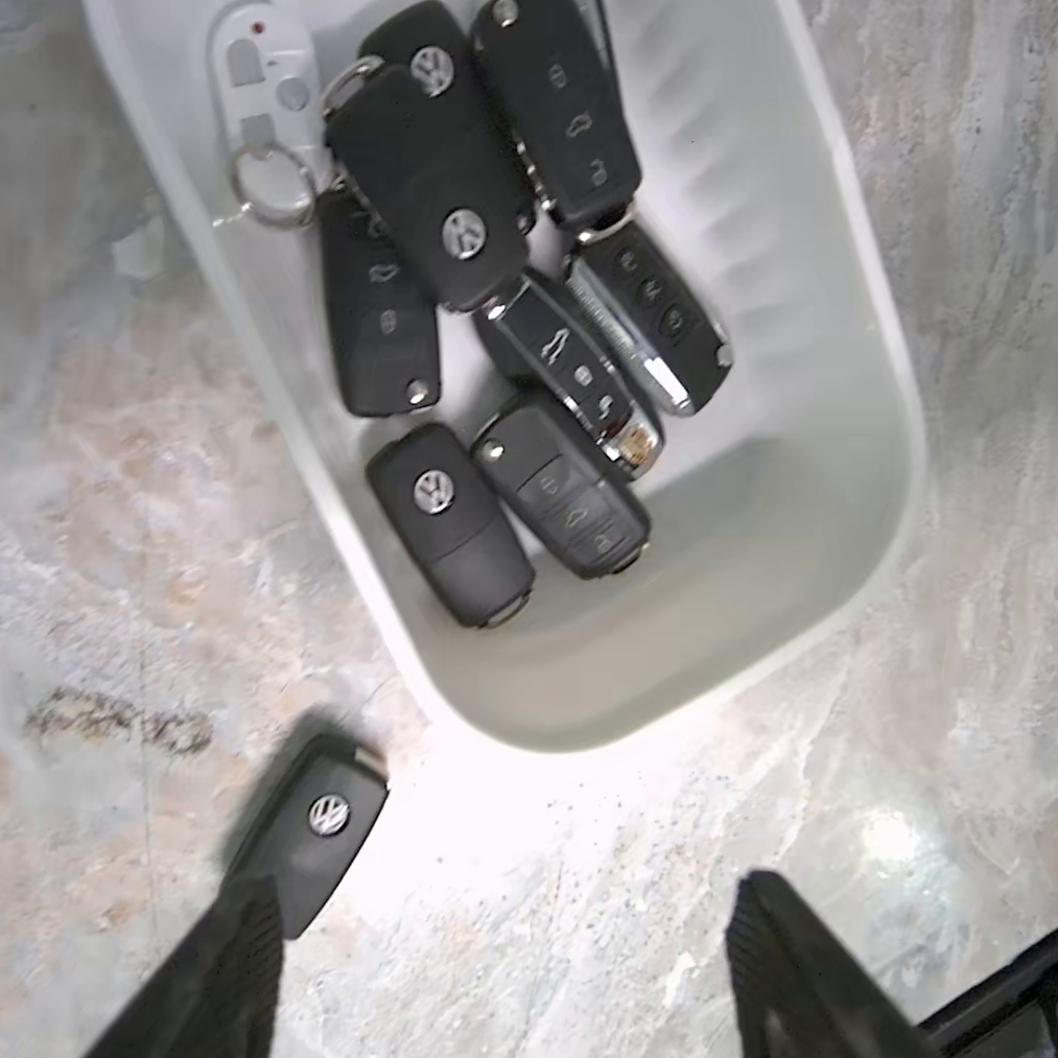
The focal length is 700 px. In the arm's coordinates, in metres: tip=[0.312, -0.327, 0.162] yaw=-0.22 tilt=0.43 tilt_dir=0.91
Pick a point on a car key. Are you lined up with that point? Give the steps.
Car key: at (432, 492)
Going straight down, the gripper lands at: (434, 678)
Offset right in the picture ≈ 0.005 m
Offset up in the picture ≈ 0.042 m
Picture right, in the arm's axes = (cos(yaw), sin(yaw)) = (cos(-0.22), sin(-0.22)) = (0.976, -0.218)
Picture up, in the arm's axes = (-sin(yaw), cos(yaw)) = (0.218, 0.976)
Move = offset right × picture right + offset up × picture up = 0.005 × (0.976, -0.218) + 0.042 × (0.218, 0.976) = (0.014, 0.040) m
New position = tip + move = (0.312, -0.327) + (0.014, 0.040) = (0.326, -0.287) m
Distance to move = √(0.014² + 0.040²) = 0.042 m
Lined up (within 0.02 m)? 0.042 ≥ 0.02, so no
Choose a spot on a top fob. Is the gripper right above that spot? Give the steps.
Top fob: at (425, 158)
Going straight down, the gripper lands at: (434, 678)
Offset right in the picture ≈ 0.002 m
Offset up in the picture ≈ 0.134 m
Picture right, in the arm's axes = (cos(yaw), sin(yaw)) = (cos(-0.22), sin(-0.22)) = (0.976, -0.218)
Picture up, in the arm's axes = (-sin(yaw), cos(yaw)) = (0.218, 0.976)
Move = offset right × picture right + offset up × picture up = 0.002 × (0.976, -0.218) + 0.134 × (0.218, 0.976) = (0.031, 0.130) m
New position = tip + move = (0.312, -0.327) + (0.031, 0.130) = (0.343, -0.197) m
Distance to move = √(0.031² + 0.130²) = 0.134 m
Lined up (within 0.02 m)? 0.134 ≥ 0.02, so no
